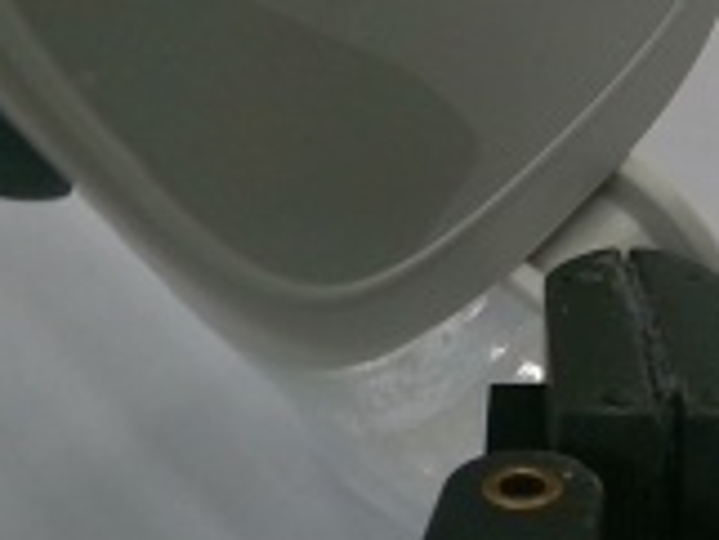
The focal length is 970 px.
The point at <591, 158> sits 4.2 in from the camera.
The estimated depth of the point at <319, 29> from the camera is 3.0 in.
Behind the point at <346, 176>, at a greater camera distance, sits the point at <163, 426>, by 5.9 in.
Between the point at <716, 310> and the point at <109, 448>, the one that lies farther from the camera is the point at <109, 448>.
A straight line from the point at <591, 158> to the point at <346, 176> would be 1.4 in long.
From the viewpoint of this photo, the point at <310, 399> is 8.8 in away.
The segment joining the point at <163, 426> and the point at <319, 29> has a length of 6.8 in.
